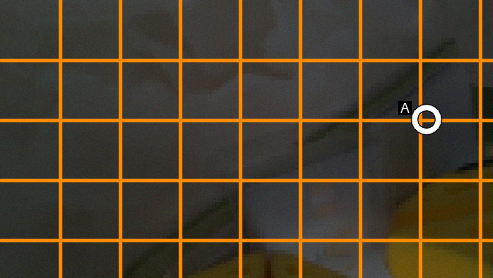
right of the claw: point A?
yep
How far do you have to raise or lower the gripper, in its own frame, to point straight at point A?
up: 17 mm
